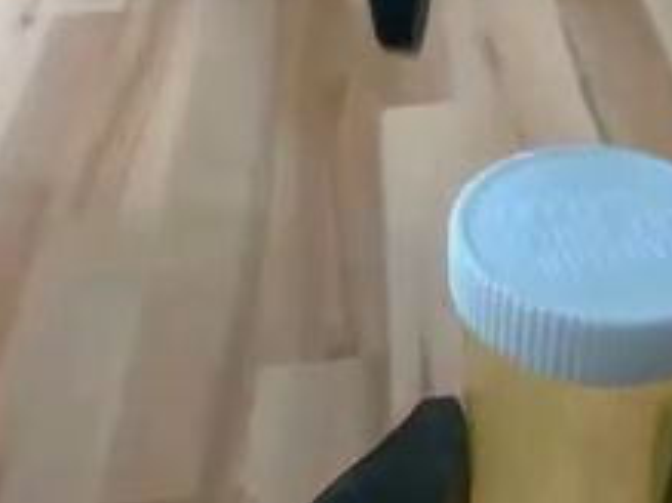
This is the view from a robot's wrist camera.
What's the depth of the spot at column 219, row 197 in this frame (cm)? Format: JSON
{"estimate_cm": 40.9}
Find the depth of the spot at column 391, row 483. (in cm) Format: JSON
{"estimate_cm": 8.2}
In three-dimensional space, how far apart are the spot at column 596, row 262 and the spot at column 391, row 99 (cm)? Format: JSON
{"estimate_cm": 36.7}
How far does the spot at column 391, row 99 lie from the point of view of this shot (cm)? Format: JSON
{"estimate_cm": 44.4}
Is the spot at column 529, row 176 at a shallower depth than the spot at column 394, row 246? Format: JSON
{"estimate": true}
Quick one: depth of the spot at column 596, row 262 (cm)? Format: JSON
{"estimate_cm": 8.4}
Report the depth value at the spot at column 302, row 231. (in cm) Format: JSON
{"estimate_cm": 38.5}
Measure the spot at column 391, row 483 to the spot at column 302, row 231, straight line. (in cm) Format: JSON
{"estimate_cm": 30.5}
